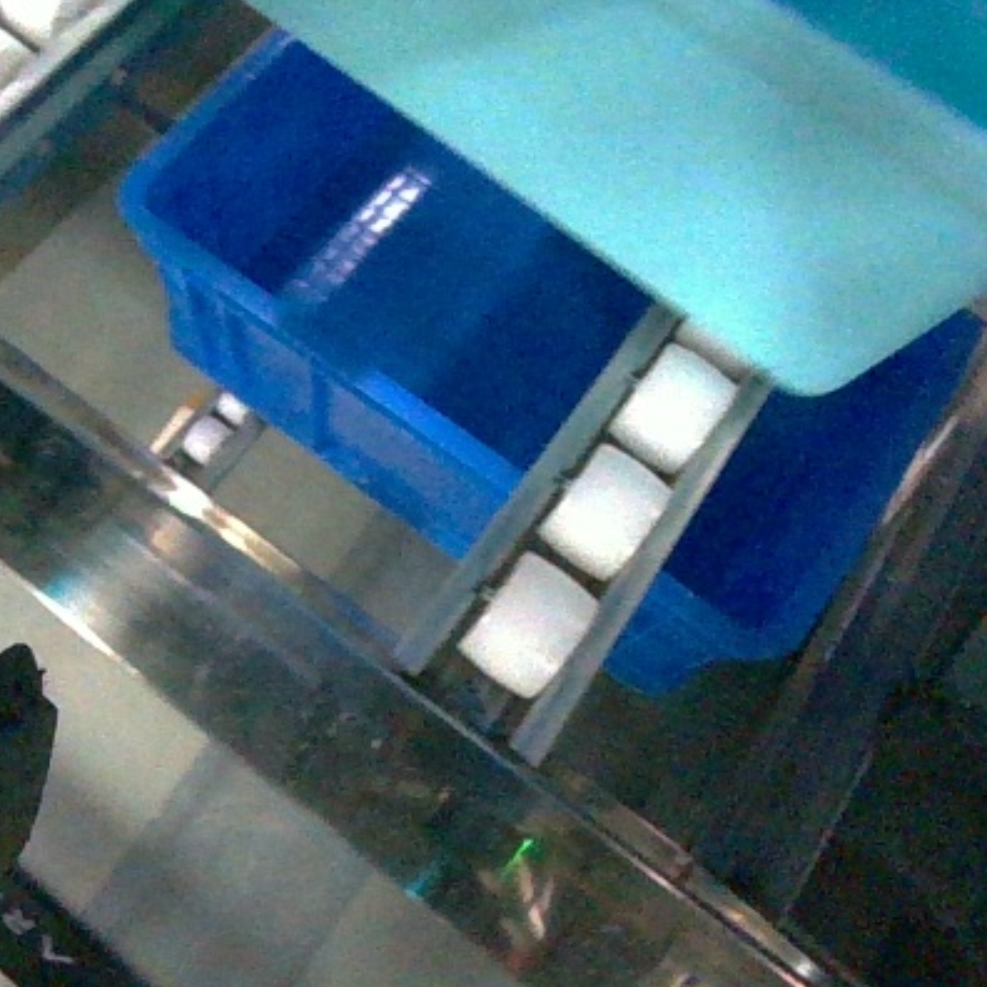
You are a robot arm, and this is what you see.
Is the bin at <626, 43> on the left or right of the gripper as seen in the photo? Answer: right
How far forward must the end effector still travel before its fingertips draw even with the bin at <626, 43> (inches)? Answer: Estimated 5.7 inches.
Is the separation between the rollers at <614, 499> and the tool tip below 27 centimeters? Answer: Yep
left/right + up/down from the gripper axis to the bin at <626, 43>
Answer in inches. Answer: The in-plane displacement from the gripper axis to the bin at <626, 43> amounts to 1.6 inches right and 1.6 inches up.
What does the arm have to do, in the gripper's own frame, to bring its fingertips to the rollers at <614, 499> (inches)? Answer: It's 2.0 inches right, 2.7 inches down and 5.5 inches forward.
